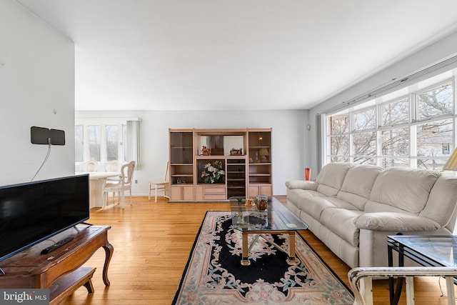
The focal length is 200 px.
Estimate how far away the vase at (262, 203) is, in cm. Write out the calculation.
Edge pixels: (262, 194), (262, 210)
True span across the view ≈ 22.9 cm
Span in the image = 210 − 194 = 16 px
Distance from the camera = focal length × true span / span in the image = 200 × 22.9 / 16 = 286.2 cm
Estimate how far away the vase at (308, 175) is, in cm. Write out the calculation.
Edge pixels: (307, 167), (307, 181)
True span across the view ≈ 34.1 cm
Span in the image = 181 − 167 = 14 px
Distance from the camera = focal length × true span / span in the image = 200 × 34.1 / 14 = 487.1 cm
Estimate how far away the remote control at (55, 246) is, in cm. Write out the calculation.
Edge pixels: (40, 254), (73, 237)
True span across the view ≈ 27.3 cm
Span in the image = √((73 − 40)² + (254 − 237)²) = 37 px
Distance from the camera = focal length × true span / span in the image = 200 × 27.3 / 37 = 147.6 cm
